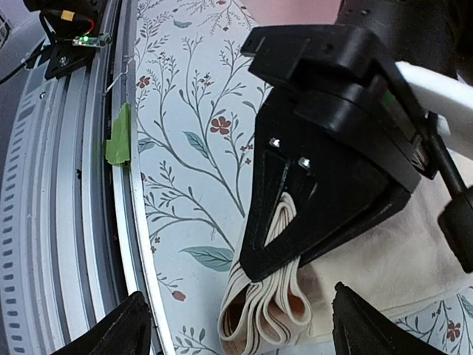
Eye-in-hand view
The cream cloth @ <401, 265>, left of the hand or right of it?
Right
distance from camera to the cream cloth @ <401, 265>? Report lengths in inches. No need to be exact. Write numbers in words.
Five inches
